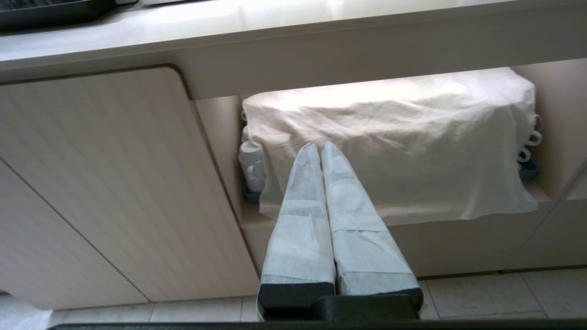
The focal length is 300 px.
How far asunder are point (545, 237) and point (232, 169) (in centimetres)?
92.6

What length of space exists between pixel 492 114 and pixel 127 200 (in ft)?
2.878

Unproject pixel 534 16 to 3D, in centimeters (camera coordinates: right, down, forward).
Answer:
(35.5, -22.6, 43.8)

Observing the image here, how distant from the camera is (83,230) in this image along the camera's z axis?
75.8 cm

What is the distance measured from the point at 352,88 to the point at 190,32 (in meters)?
0.480

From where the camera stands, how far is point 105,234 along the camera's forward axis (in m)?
0.770

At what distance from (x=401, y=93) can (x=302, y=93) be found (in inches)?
10.43

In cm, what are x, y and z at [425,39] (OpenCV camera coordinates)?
(20.2, -20.0, 45.7)

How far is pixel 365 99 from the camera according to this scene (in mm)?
788

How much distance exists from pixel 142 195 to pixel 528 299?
1216 millimetres

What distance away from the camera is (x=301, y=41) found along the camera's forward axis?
453mm

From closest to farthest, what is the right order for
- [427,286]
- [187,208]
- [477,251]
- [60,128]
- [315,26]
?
[315,26], [60,128], [187,208], [477,251], [427,286]

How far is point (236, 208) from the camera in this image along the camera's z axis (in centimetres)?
75.0

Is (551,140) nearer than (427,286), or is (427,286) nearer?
(551,140)

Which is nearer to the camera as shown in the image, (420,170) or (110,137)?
(110,137)

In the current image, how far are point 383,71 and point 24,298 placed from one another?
133.1 centimetres

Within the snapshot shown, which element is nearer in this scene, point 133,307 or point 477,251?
point 477,251

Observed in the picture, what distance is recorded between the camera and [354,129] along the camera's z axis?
0.757m

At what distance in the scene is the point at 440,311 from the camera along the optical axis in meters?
0.978

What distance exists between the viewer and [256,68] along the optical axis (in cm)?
48.2

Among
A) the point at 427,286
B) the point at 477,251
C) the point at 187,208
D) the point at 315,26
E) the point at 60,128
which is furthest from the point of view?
the point at 427,286

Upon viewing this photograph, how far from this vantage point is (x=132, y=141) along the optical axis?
0.563 meters

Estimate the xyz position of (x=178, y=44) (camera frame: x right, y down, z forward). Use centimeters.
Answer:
(-17.5, -18.8, 44.7)
